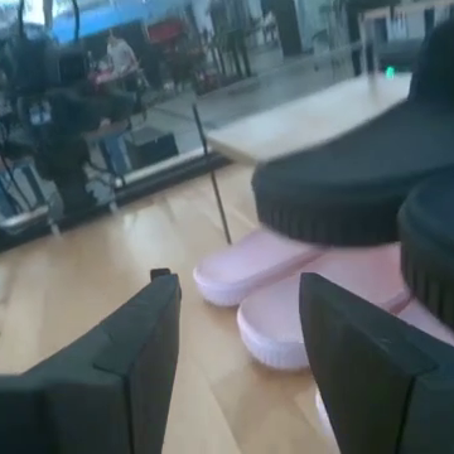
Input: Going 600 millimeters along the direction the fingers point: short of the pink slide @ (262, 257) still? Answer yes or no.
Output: no
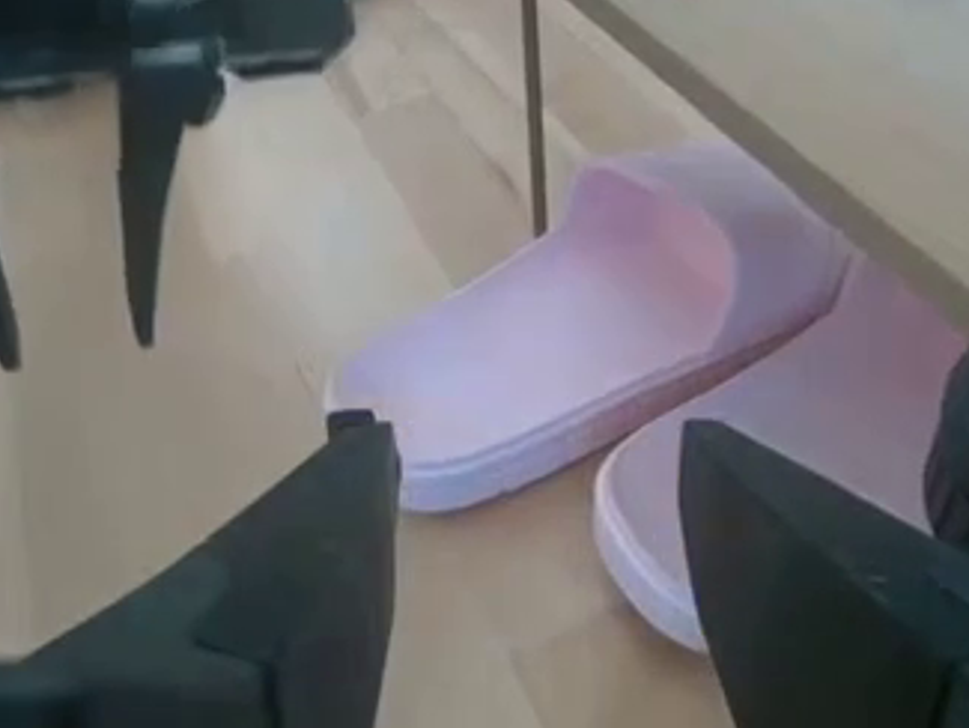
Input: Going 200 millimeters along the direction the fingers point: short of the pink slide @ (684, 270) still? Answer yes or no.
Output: yes
